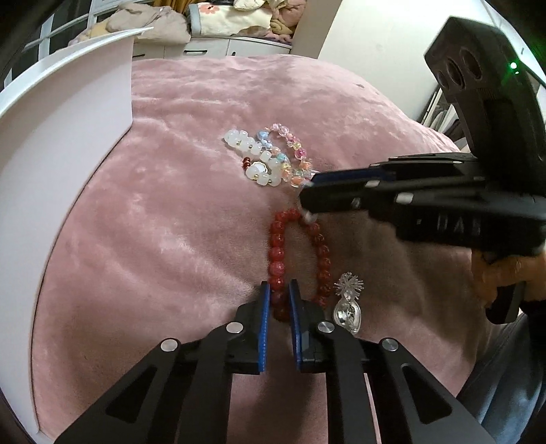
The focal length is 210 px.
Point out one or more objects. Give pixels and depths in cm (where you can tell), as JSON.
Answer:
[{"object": "big white plastic storage bin", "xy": [65, 143]}, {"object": "fuzzy pink blanket", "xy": [163, 239], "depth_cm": 11.0}, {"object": "white chunky-bead bracelet", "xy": [254, 156]}, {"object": "red round-bead bracelet", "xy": [277, 254]}, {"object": "shiny drop", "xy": [347, 302], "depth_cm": 12.4}, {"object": "pastel multicolour bead bracelet", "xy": [290, 154]}]

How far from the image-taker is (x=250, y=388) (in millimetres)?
85

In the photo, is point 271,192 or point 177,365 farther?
point 271,192

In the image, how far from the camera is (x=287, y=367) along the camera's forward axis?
95 mm

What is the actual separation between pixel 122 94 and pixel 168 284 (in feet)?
0.508

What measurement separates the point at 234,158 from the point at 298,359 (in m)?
0.149

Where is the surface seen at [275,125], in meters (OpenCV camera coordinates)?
(0.000, -0.106, 0.188)

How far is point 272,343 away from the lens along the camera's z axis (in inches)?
3.99

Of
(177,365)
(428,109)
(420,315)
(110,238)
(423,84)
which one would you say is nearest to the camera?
(177,365)

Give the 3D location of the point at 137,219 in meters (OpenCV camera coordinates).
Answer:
(-0.086, -0.008, 0.110)

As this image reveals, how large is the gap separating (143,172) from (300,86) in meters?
0.238

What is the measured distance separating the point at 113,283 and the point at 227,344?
0.248 ft

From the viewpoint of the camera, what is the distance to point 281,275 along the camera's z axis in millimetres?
122

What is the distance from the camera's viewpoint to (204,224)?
124mm

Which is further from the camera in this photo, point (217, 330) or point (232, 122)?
point (232, 122)

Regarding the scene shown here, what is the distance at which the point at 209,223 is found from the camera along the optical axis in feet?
0.413

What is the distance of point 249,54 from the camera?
0.902 meters

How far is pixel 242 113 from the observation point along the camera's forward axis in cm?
18.7
